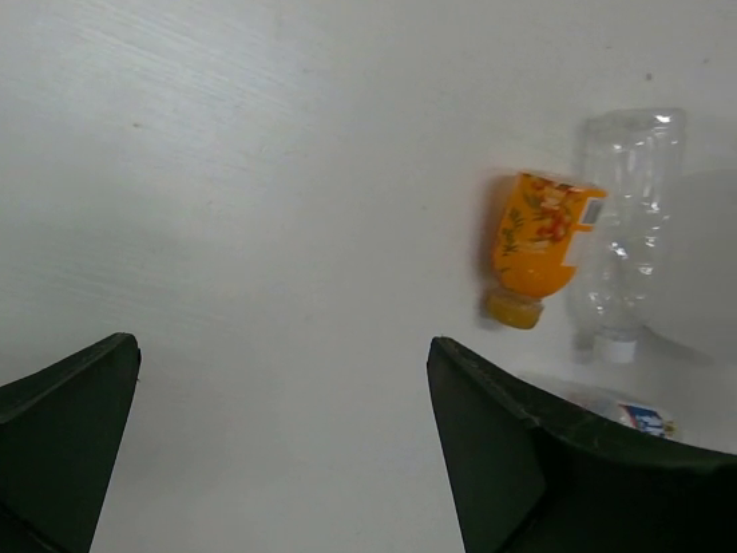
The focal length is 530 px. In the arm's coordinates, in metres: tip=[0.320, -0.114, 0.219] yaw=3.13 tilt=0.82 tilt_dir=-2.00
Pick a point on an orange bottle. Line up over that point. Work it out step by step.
Orange bottle: at (551, 214)
Where the gripper would land: (163, 267)
Gap right in the picture ≈ 0.254 m
Gap up in the picture ≈ 0.033 m
Picture right, in the arm's axes = (cos(yaw), sin(yaw)) = (cos(3.13), sin(3.13)) = (-1.000, 0.012)
Picture up, in the arm's axes = (-sin(yaw), cos(yaw)) = (-0.012, -1.000)
Move = gap right * picture right + gap up * picture up = 0.254 * (-1.000, 0.012) + 0.033 * (-0.012, -1.000) = (-0.254, -0.030) m
Target = tip + move = (0.320, -0.114) + (-0.254, -0.030) = (0.066, -0.144) m
Distance to move = sqrt((-0.254)^2 + (-0.030)^2) = 0.256 m
Lined up before the move (within 0.02 m)? 0.256 >= 0.02, so no
